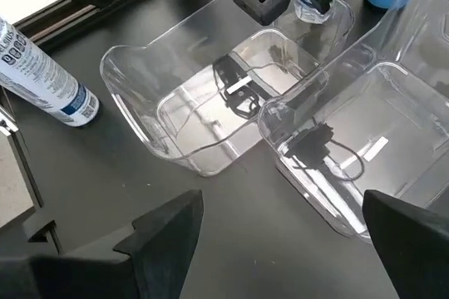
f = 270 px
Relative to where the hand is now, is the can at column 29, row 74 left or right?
I'd say left.
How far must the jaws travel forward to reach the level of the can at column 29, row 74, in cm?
Around 20.4cm to go.
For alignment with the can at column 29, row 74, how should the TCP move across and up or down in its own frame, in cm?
The gripper should go 25.9cm left and 3.2cm up.
